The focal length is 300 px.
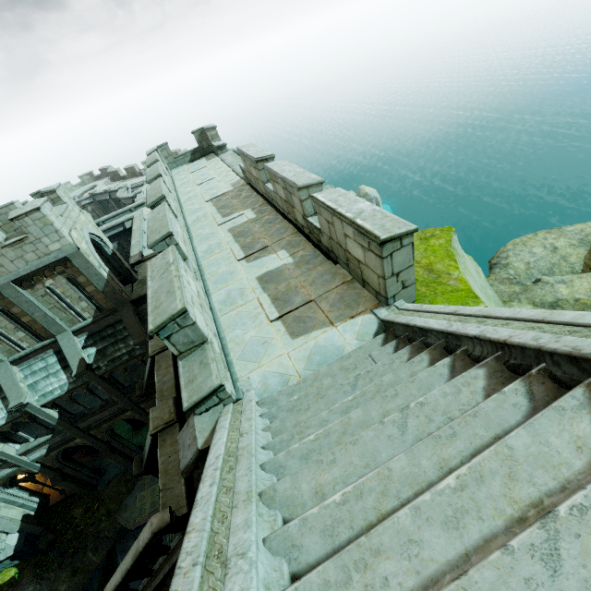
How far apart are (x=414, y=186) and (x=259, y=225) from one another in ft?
203

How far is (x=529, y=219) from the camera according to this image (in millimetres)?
46594

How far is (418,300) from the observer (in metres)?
5.37

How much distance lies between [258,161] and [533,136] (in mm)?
90890

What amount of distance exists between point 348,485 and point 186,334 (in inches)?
128

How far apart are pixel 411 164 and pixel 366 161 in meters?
13.3

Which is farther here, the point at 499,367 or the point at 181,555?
the point at 499,367

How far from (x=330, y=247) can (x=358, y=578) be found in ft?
17.4

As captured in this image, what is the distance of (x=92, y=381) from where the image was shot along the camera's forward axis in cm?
1577

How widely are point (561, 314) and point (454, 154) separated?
88.2 meters

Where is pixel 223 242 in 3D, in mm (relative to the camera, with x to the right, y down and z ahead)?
(-2072, -1518, 8445)

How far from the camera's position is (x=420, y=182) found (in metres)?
62.0

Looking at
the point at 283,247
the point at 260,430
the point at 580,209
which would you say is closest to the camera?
the point at 260,430

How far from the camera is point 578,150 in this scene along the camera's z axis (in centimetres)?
6231

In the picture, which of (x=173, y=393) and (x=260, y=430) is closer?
(x=260, y=430)

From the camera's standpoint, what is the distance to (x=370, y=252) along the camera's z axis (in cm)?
449

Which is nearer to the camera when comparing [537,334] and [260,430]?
[537,334]

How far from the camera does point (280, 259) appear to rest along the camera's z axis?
700 cm

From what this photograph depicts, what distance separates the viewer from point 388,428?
2301mm

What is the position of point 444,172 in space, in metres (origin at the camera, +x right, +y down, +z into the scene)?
(33.21, -27.46, 65.81)

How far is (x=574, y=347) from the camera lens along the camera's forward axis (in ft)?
6.32

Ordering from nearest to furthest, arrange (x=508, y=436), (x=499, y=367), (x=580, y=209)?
(x=508, y=436), (x=499, y=367), (x=580, y=209)

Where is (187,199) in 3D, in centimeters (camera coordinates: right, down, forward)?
(-447, -401, 1228)
